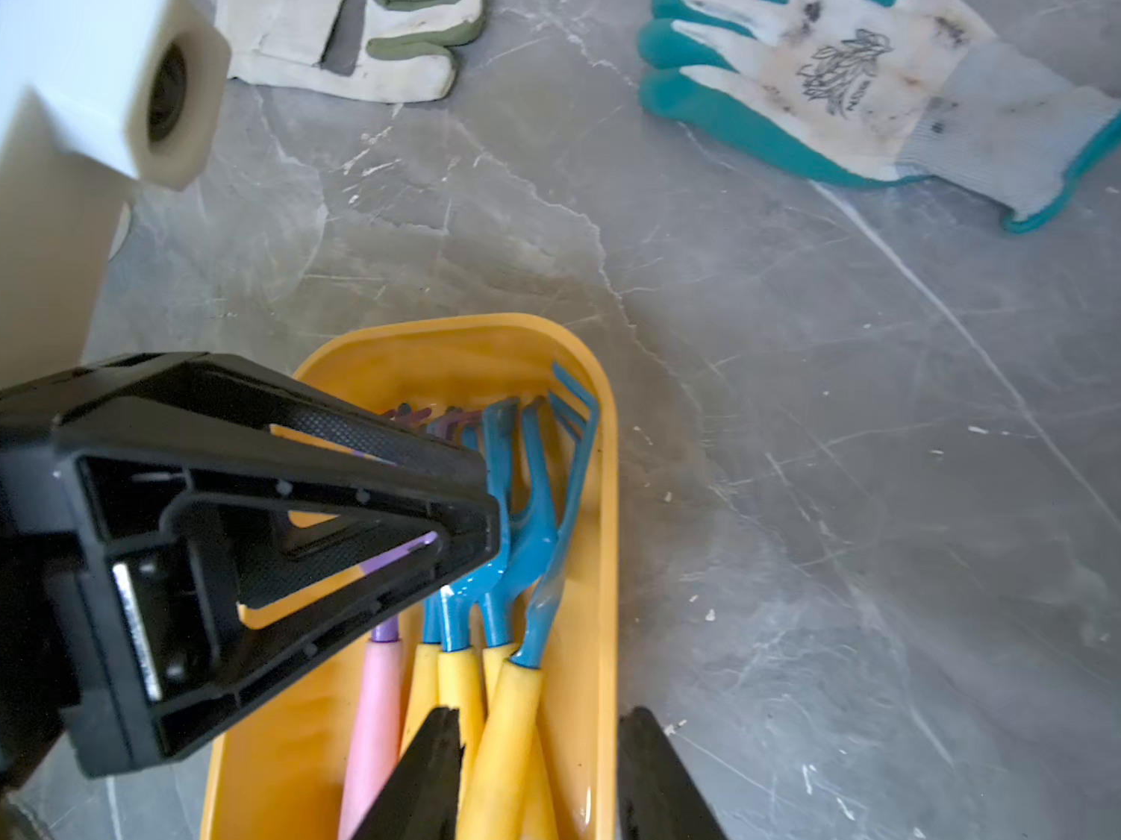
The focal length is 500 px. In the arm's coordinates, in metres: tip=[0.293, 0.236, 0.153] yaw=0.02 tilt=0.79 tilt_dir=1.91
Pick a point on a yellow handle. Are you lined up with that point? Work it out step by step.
Yellow handle: at (492, 813)
Spot straight below the gripper: (602, 674)
Error right in the image: about -0.044 m
Error up in the image: about -0.048 m
Image right, in the arm's axes = (cos(yaw), sin(yaw)) = (cos(0.02), sin(0.02)) = (1.000, 0.020)
Image up, in the arm's axes = (-sin(yaw), cos(yaw)) = (-0.020, 1.000)
Move = error right * image right + error up * image up = -0.044 * (1.000, 0.020) + (-0.048) * (-0.020, 1.000) = (-0.043, -0.049) m
Target = tip + move = (0.293, 0.236) + (-0.043, -0.049) = (0.250, 0.187) m
Length of the move = sqrt((-0.043)^2 + (-0.049)^2) = 0.065 m
Lined up (within 0.02 m)? 0.065 >= 0.02, so no
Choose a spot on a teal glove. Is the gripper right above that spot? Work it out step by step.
Teal glove: at (865, 92)
Spot straight below the gripper: (602, 674)
Error right in the image: about 0.127 m
Error up in the image: about 0.245 m
Image right, in the arm's axes = (cos(yaw), sin(yaw)) = (cos(0.02), sin(0.02)) = (1.000, 0.020)
Image up, in the arm's axes = (-sin(yaw), cos(yaw)) = (-0.020, 1.000)
Move = error right * image right + error up * image up = 0.127 * (1.000, 0.020) + 0.245 * (-0.020, 1.000) = (0.122, 0.248) m
Target = tip + move = (0.293, 0.236) + (0.122, 0.248) = (0.415, 0.484) m
Length of the move = sqrt(0.122^2 + 0.248^2) = 0.276 m
Lined up (within 0.02 m)? 0.276 >= 0.02, so no
